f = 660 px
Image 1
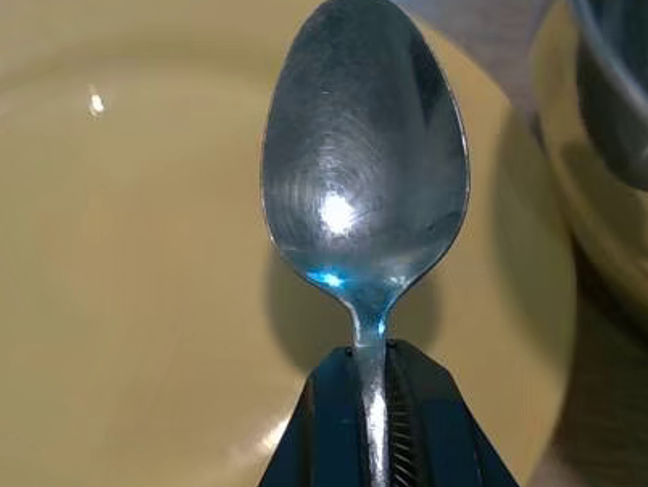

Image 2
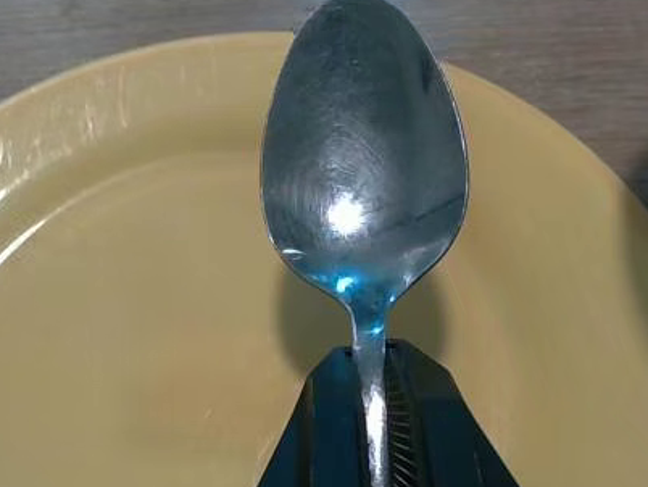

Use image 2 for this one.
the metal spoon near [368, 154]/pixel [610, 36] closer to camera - The metal spoon near [368, 154]
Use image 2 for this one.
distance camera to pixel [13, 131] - 17 centimetres
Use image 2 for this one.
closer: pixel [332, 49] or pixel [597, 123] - Pixel [332, 49]
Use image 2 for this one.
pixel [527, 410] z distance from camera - 13 centimetres
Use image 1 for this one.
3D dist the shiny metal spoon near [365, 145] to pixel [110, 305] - 7 centimetres
